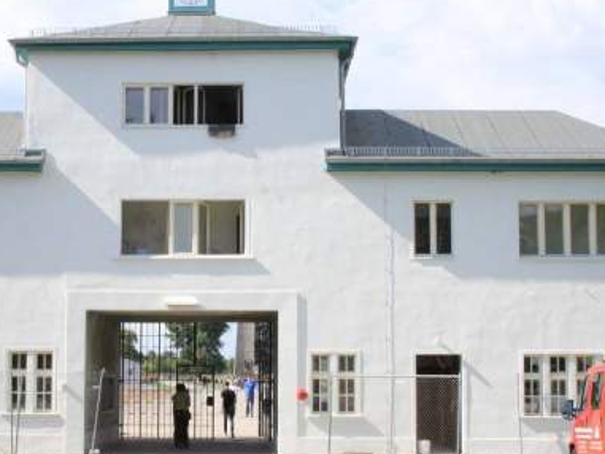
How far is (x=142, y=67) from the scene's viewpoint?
25834 millimetres

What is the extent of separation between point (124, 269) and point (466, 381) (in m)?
7.84

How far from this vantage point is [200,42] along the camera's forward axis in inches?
1008

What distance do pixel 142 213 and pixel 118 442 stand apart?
23.3 ft

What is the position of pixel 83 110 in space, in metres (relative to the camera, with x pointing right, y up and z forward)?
(-4.90, 2.62, 25.69)

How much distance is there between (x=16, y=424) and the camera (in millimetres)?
24269

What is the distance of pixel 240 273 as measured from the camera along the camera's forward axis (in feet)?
83.3

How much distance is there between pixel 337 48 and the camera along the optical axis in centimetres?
2593

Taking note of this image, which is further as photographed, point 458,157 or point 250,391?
point 250,391

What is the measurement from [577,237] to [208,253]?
8.21 m

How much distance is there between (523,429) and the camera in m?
25.0

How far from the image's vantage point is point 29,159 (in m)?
25.1

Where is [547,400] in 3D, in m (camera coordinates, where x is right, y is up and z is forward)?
(5.27, -3.76, 25.22)

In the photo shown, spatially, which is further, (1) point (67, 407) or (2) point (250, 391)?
(2) point (250, 391)

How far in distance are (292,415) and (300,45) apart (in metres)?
8.14

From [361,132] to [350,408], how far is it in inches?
274

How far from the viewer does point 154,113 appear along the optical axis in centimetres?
2591

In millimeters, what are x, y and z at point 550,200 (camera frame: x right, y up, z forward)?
(5457, 572, 25957)

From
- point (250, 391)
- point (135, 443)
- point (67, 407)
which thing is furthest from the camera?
point (250, 391)

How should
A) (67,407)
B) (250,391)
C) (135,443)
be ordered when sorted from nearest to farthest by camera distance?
(67,407), (135,443), (250,391)

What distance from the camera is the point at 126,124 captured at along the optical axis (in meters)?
25.8

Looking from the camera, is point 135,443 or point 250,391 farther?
point 250,391

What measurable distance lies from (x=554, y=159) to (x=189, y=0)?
9656 mm
